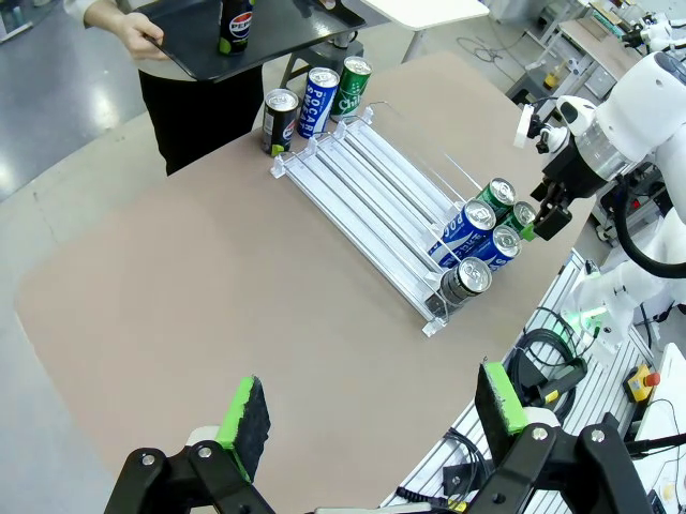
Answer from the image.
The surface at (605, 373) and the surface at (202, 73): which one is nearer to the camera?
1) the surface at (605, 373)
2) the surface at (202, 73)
2
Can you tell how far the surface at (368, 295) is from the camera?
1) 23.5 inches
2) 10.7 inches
1
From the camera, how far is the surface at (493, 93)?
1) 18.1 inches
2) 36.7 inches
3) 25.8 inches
2
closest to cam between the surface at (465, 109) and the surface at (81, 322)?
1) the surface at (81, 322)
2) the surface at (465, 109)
1
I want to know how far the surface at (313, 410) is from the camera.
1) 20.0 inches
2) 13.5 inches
1
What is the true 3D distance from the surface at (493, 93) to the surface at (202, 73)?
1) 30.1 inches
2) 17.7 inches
1
